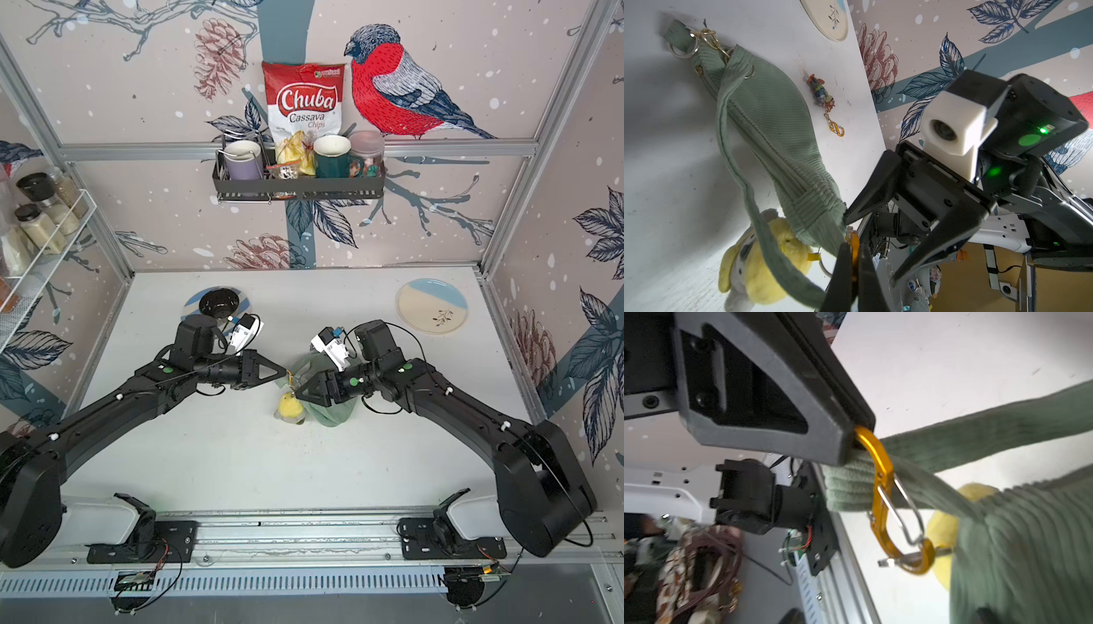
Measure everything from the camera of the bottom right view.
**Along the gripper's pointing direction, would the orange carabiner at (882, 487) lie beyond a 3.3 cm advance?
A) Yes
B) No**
B

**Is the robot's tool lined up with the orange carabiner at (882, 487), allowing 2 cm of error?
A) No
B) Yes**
A

